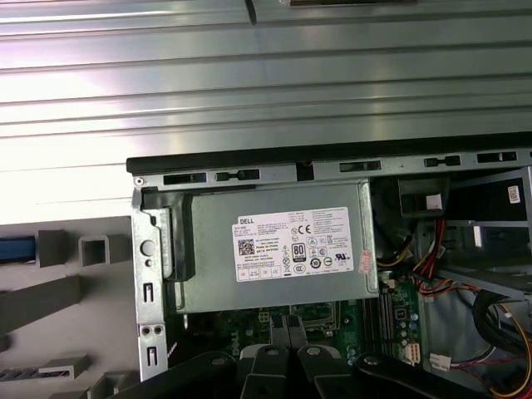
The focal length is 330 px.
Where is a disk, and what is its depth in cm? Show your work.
Location: (17, 248)
Opposite edges: (17, 237), (18, 261)
Apparent span = sqrt((18 - 17)**2 + (261 - 237)**2) = 24 px
Real span ~ 2.2 cm
Depth = focal length * real span / apparent span = 330 * 2.2 / 24 = 30.3 cm
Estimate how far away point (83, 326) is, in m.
0.356
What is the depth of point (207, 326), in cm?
32.8
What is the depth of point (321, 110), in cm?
38.3
